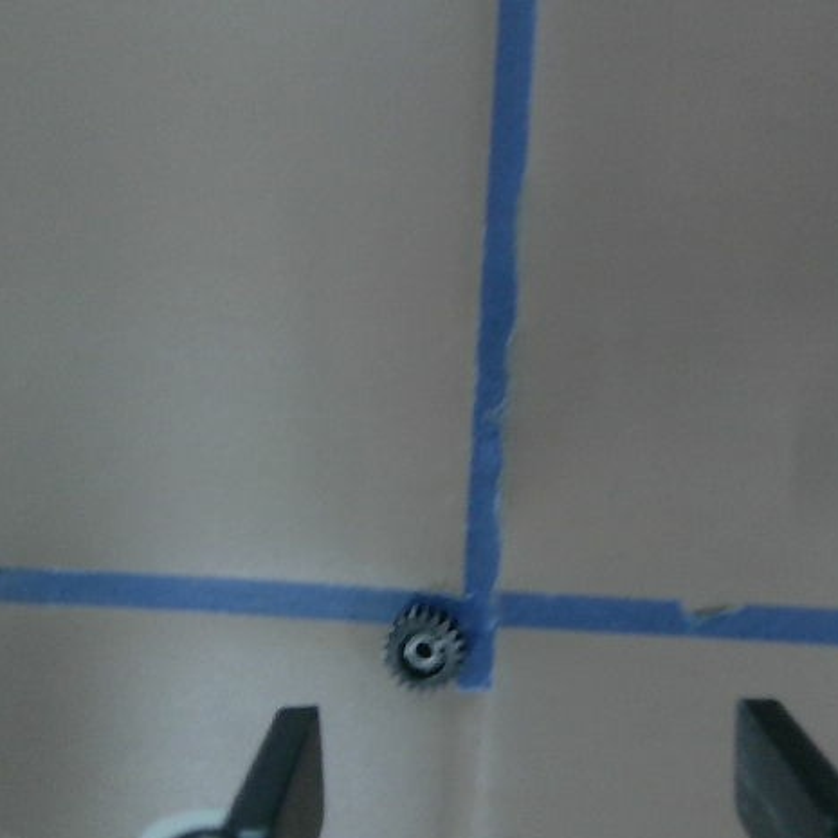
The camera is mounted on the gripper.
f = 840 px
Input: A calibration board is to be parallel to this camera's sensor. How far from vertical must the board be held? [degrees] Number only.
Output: 84
